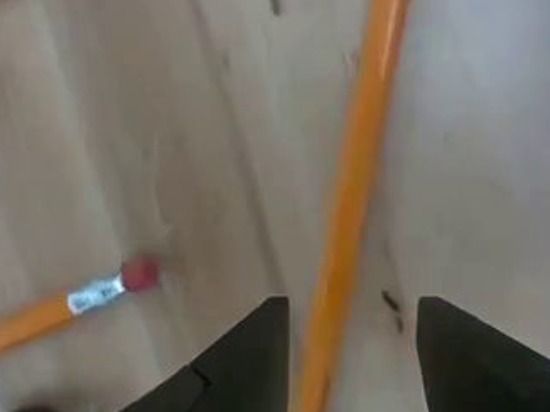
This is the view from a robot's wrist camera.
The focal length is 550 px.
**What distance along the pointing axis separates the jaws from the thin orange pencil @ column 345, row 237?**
Around 1.7cm forward.

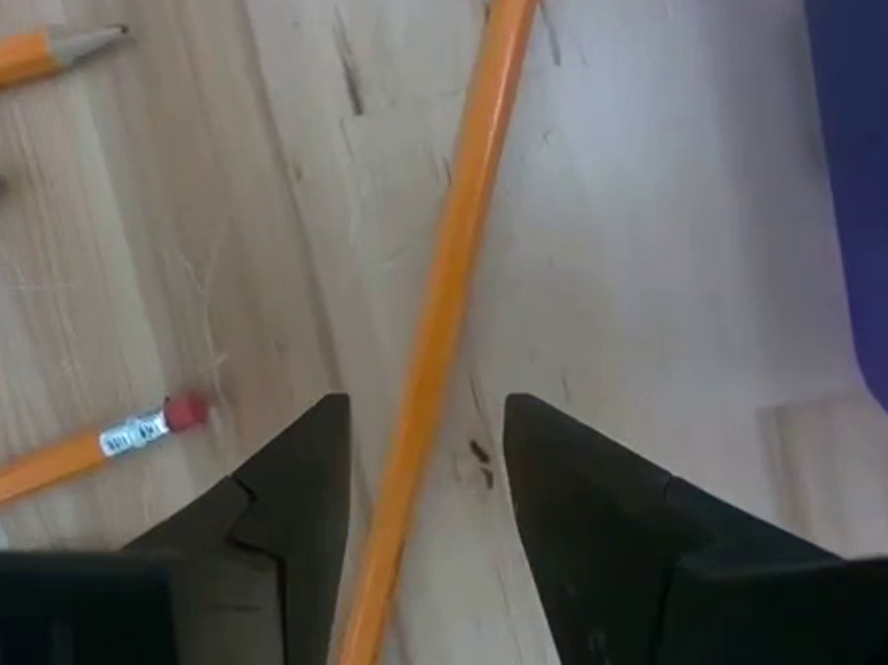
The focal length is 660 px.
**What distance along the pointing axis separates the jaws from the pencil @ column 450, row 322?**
Around 1.8cm forward.

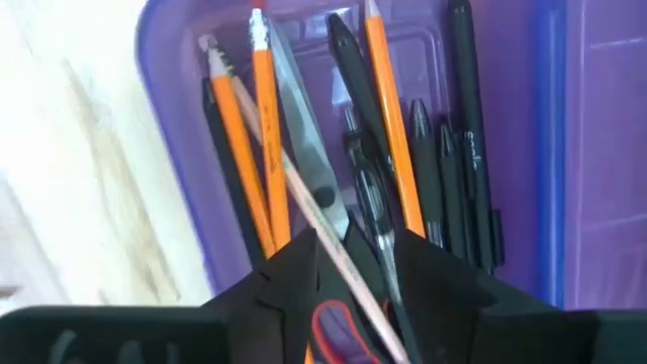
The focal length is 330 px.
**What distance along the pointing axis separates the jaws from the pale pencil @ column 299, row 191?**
Around 4.0cm forward.

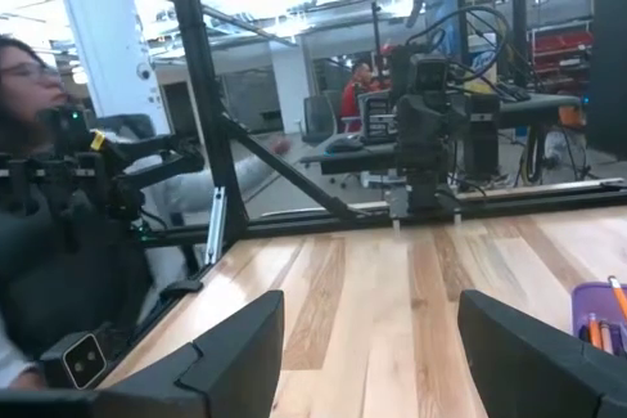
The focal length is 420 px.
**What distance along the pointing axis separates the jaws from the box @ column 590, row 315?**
Around 24.4cm forward.

